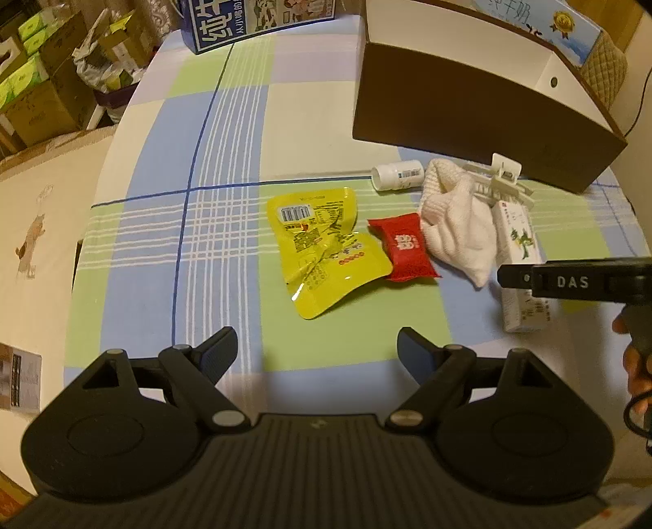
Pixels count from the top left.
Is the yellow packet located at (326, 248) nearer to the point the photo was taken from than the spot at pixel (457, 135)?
yes

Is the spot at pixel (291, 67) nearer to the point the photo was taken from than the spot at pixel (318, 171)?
no

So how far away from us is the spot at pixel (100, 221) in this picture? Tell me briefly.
25.9 centimeters.

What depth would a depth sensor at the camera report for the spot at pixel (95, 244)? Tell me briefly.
Approximately 24.8 centimeters.

